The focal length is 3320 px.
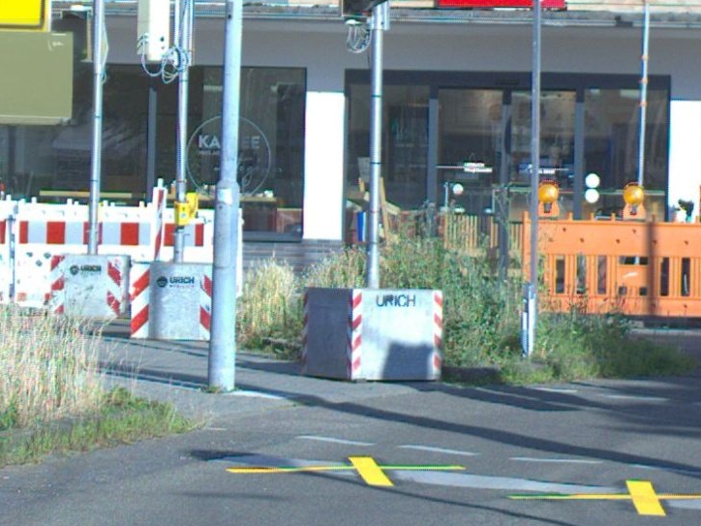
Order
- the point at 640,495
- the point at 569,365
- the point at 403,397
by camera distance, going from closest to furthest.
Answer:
the point at 640,495, the point at 403,397, the point at 569,365

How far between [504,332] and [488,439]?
15.2ft

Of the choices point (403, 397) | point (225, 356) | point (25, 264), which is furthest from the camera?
point (25, 264)

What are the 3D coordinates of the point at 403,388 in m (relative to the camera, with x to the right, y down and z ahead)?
(0.35, 0.84, 22.49)

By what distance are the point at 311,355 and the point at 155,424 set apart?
677 cm

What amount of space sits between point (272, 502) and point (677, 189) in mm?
23657

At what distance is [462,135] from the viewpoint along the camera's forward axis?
127 ft

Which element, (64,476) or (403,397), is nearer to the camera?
(64,476)

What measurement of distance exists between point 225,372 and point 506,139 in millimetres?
19944

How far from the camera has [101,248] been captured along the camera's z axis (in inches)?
1387

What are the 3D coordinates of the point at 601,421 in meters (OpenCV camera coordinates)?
(1.54, 0.97, 20.51)

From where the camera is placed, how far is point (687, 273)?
1270 inches

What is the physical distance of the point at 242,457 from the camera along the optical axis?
1749 cm

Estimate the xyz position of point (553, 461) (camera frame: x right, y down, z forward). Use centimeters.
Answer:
(108, 105, 1781)

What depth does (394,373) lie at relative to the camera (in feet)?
73.6

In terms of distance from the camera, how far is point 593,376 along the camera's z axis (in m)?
23.4

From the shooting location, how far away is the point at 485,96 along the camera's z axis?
43296 millimetres

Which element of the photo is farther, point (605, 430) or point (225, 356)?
point (225, 356)

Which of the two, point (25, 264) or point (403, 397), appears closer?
point (403, 397)

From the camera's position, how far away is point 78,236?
3524 cm

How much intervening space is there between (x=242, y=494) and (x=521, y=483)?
1653 mm

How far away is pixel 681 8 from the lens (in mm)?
36627

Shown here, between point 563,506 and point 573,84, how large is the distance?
2347cm
